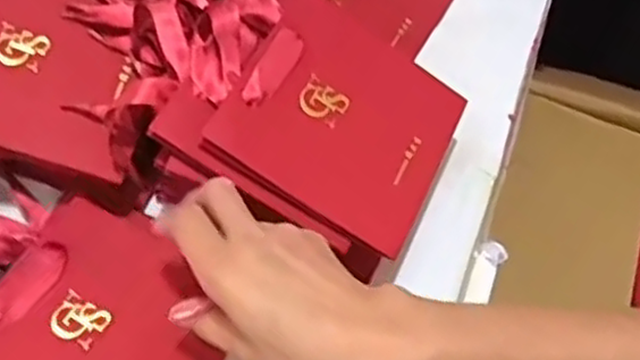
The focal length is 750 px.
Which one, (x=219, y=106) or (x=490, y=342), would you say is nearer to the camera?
(x=490, y=342)

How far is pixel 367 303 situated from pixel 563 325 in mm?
99

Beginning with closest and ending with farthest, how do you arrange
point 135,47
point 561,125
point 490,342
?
point 490,342 → point 135,47 → point 561,125

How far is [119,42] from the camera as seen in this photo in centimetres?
50.9

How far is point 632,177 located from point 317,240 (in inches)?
24.70

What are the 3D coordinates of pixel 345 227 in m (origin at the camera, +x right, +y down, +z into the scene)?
(0.016, 0.029, 0.455)

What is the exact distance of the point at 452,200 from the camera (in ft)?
1.747

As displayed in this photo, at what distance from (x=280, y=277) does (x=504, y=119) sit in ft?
0.906

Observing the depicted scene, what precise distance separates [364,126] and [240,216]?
0.428 feet

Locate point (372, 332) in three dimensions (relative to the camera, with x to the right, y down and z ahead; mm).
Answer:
(26, 74, 365)

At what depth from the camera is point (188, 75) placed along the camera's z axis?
18.41 inches

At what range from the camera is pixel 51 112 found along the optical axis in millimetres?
482

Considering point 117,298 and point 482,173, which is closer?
point 117,298

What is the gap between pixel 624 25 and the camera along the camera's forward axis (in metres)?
0.831

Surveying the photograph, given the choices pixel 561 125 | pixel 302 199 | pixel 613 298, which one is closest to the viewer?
pixel 302 199

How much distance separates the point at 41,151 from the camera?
0.469m

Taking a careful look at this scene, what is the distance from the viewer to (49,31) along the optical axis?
0.503 metres

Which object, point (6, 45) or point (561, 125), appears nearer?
point (6, 45)

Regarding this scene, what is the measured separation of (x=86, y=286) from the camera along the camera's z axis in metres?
0.474

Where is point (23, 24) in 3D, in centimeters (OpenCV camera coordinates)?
(-19.5, -10.2, 50.1)

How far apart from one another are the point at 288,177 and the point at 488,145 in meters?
0.184

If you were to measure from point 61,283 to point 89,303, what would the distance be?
22 millimetres

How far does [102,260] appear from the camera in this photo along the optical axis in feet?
1.584
